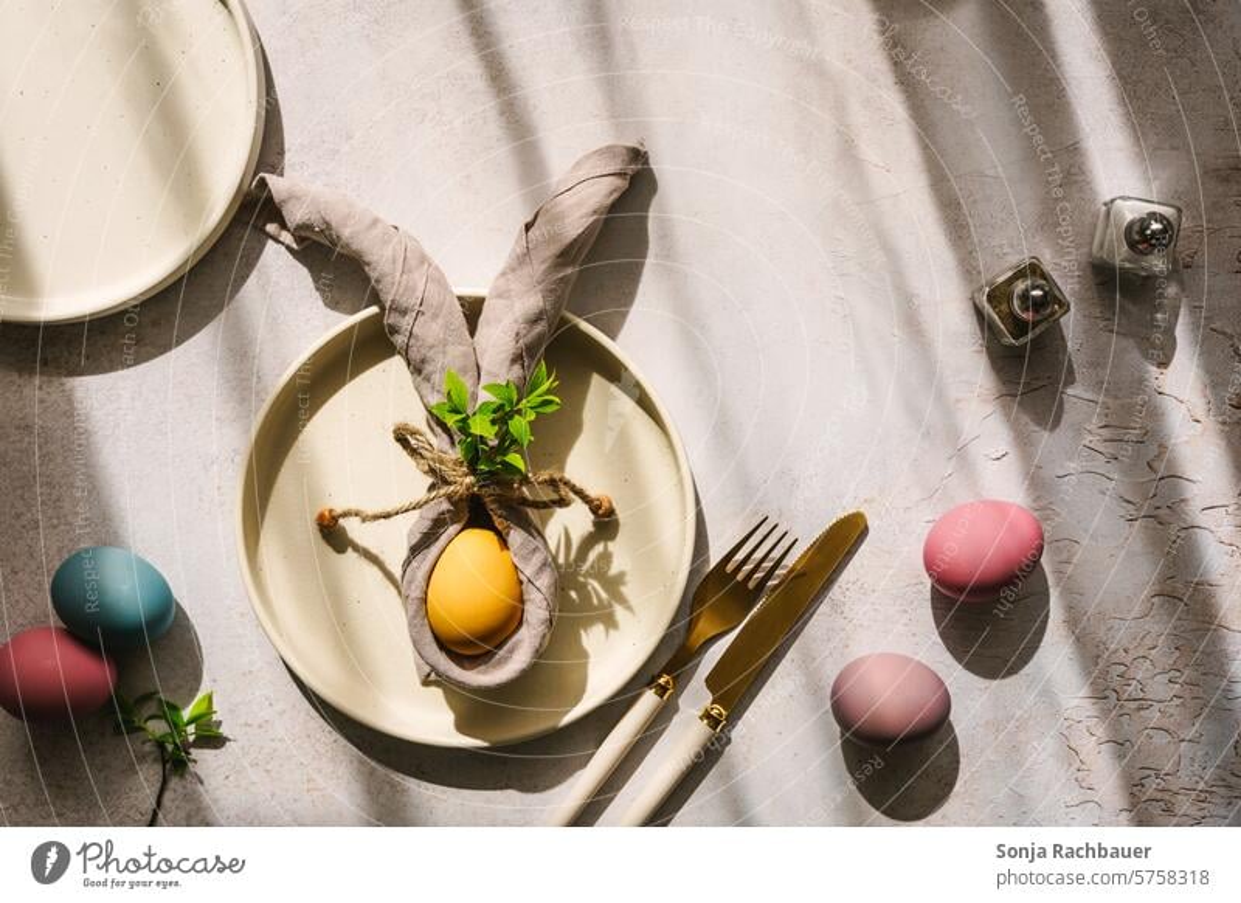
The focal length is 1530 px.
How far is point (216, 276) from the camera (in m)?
0.746
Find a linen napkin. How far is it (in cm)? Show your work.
Position in the image: (473, 359)
Endpoints: (413, 238), (487, 685)
Span in the image = √((487 − 413)² + (685 − 238)²) = 453 px
True span ≈ 21.2 cm
Depth = focal length × true span / span in the image = 1530 × 21.2 / 453 = 71.6 cm
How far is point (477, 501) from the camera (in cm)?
70.8
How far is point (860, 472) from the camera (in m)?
0.747
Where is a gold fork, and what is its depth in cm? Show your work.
Position in the image: (705, 626)
Endpoints: (556, 824), (776, 526)
Span in the image = √((776 − 556)² + (824 − 526)²) = 370 px
True span ≈ 17.8 cm
Depth = focal length × true span / span in the image = 1530 × 17.8 / 370 = 73.6 cm
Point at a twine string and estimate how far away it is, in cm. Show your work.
Position in the image: (470, 486)
Endpoints: (324, 508), (610, 498)
Span in the image = √((610 − 324)² + (508 − 498)²) = 286 px
True span ≈ 13.2 cm
Depth = focal length × true span / span in the image = 1530 × 13.2 / 286 = 70.6 cm
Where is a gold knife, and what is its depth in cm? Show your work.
Position in the image: (751, 657)
Endpoints: (630, 824), (857, 511)
Span in the image = √((857 − 630)² + (824 − 511)²) = 387 px
True span ≈ 18.5 cm
Depth = focal length × true span / span in the image = 1530 × 18.5 / 387 = 73.1 cm
